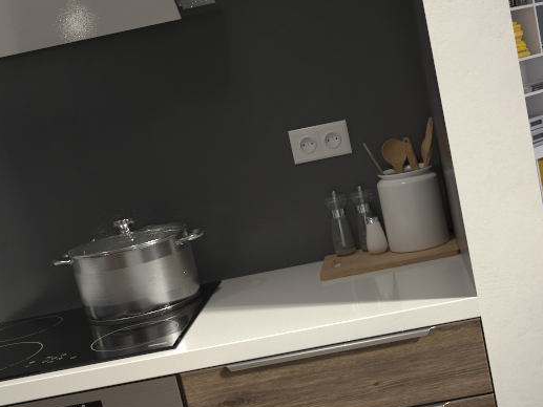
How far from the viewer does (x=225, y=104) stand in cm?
234

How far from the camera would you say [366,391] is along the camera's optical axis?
180 cm

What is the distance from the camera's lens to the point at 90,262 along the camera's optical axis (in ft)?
7.03

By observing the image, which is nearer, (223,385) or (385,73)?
(223,385)

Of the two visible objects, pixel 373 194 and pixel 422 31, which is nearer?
pixel 422 31

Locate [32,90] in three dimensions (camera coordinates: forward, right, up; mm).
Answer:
(2393, -594, 281)

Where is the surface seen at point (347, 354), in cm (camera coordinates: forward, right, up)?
(179, 15, -29)

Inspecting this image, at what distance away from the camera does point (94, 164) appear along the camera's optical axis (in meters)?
2.41

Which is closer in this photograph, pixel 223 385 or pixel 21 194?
pixel 223 385

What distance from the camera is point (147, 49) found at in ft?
7.69

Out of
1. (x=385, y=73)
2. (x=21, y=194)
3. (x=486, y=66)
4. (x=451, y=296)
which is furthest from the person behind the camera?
(x=21, y=194)

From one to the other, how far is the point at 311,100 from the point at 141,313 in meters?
0.67

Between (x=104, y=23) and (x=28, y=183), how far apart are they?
1.54 feet

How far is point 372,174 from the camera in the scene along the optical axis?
233cm

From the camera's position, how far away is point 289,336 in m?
1.80

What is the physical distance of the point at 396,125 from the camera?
90.7 inches

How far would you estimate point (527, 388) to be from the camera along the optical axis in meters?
1.76

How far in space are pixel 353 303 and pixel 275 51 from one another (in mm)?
726

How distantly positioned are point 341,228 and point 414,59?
1.48 feet

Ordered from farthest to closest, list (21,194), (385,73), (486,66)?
(21,194), (385,73), (486,66)

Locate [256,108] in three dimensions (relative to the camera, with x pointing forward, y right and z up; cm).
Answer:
(234, -4, 24)

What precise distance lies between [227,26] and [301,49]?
0.19 meters

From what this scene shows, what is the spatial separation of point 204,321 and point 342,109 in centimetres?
65
